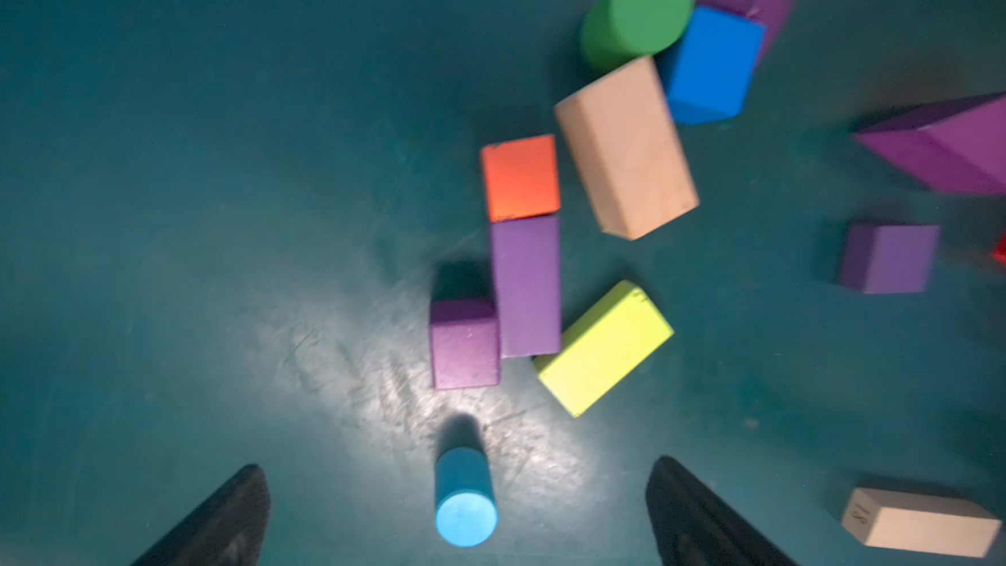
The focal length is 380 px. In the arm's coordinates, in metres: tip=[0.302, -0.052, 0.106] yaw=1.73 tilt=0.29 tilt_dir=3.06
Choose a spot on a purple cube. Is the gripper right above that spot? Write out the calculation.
Purple cube: at (464, 344)
Going straight down, the gripper lands at: (443, 348)
Gap right in the picture ≈ 0.008 m
Gap up in the picture ≈ 0.002 m
Picture right, in the arm's axes = (cos(yaw), sin(yaw)) = (cos(1.73), sin(1.73)) = (-0.159, 0.987)
Picture up, in the arm's axes = (-sin(yaw), cos(yaw)) = (-0.987, -0.159)
Move = gap right * picture right + gap up * picture up = 0.008 * (-0.159, 0.987) + 0.002 * (-0.987, -0.159) = (-0.003, 0.008) m
Goal = tip + move = (0.302, -0.052) + (-0.003, 0.008) = (0.299, -0.044) m
Distance to move = sqrt((-0.003)^2 + 0.008^2) = 0.009 m
Lined up (within 0.02 m)? 0.009 < 0.02, so yes
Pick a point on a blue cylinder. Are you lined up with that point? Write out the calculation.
Blue cylinder: at (462, 497)
Going straight down, the gripper lands at: (443, 348)
Gap right in the picture ≈ 0.008 m
Gap up in the picture ≈ -0.067 m
Picture right, in the arm's axes = (cos(yaw), sin(yaw)) = (cos(1.73), sin(1.73)) = (-0.159, 0.987)
Picture up, in the arm's axes = (-sin(yaw), cos(yaw)) = (-0.987, -0.159)
Move = gap right * picture right + gap up * picture up = 0.008 * (-0.159, 0.987) + (-0.067) * (-0.987, -0.159) = (0.065, 0.019) m
Goal = tip + move = (0.302, -0.052) + (0.065, 0.019) = (0.367, -0.033) m
Distance to move = sqrt(0.065^2 + 0.019^2) = 0.068 m
Lined up (within 0.02 m)? 0.068 >= 0.02, so no
